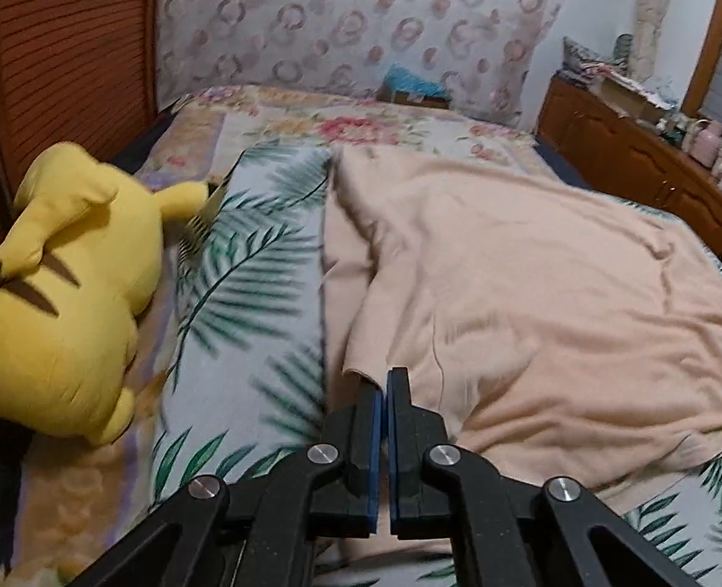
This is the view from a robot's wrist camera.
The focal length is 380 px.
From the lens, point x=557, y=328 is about 22.7 cm away.
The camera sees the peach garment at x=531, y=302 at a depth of 24.3 cm.
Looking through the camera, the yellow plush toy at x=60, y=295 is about 32.6 cm away.
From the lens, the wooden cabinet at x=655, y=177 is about 131.0 cm away.
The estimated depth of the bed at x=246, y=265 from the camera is 24.3 cm.
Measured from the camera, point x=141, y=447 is 37.5 cm away.
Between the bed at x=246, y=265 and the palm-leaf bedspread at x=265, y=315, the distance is 4.5 cm.
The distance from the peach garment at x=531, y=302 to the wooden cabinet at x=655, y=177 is 169.7 cm.
